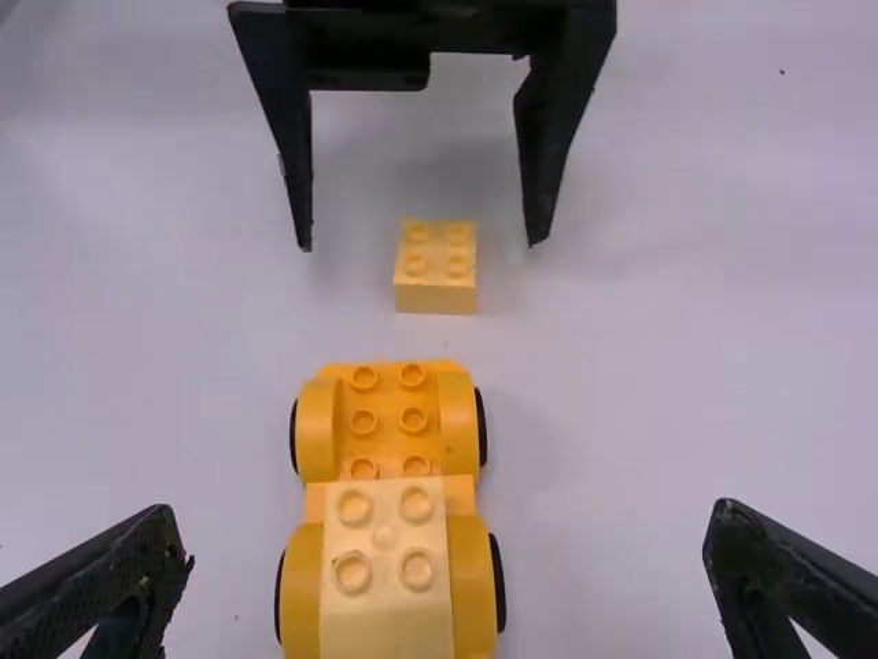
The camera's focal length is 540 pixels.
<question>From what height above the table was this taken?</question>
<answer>181mm</answer>
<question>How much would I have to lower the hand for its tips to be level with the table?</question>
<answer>82mm</answer>
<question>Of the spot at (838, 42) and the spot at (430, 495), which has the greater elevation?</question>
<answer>the spot at (430, 495)</answer>
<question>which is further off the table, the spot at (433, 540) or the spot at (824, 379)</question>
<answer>the spot at (433, 540)</answer>
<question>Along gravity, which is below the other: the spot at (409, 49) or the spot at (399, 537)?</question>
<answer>the spot at (399, 537)</answer>
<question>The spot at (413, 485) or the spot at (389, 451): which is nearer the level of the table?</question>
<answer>the spot at (389, 451)</answer>
